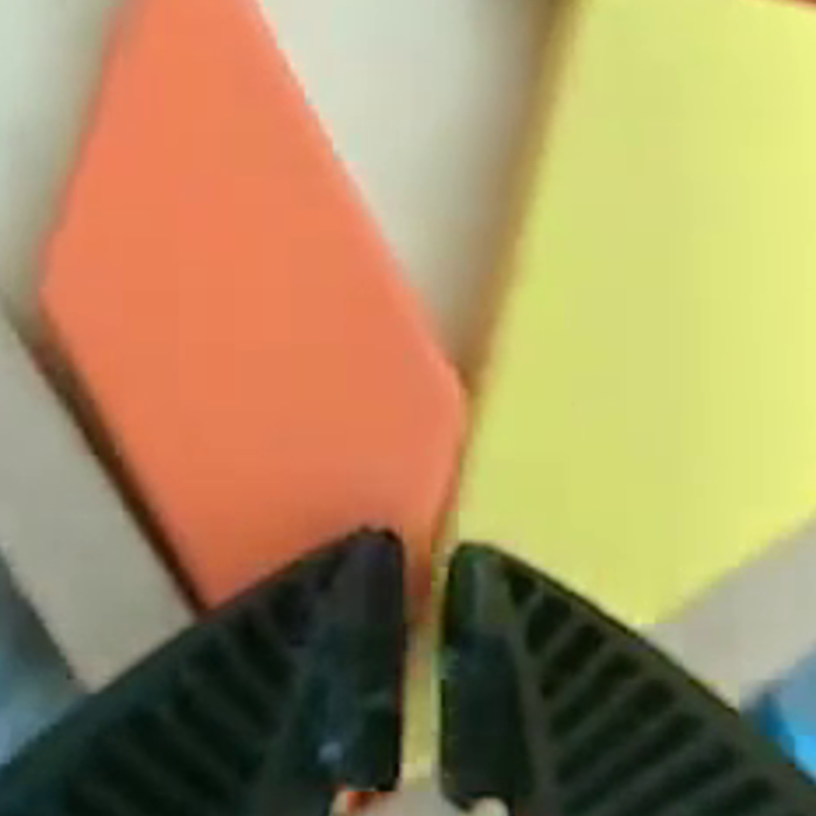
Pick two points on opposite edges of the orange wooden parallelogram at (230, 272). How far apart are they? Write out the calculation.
Actual size ≈ 2.5 cm
Opposite edges: (56, 367), (361, 202)
Size in the image = √((361 − 56)² + (367 − 202)²) = 347 px
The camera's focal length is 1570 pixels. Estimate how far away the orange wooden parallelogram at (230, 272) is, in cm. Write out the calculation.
Distance from the camera = focal length × actual size / size in the image = 1570 × 2.5 / 347 = 11.3 cm
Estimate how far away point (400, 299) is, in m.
0.117
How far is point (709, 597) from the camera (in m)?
0.124
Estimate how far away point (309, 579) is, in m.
0.111
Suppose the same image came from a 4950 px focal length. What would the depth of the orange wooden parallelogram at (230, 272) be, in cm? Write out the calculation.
Distance from the camera = focal length × actual size / size in the image = 4950 × 2.5 / 347 = 35.7 cm
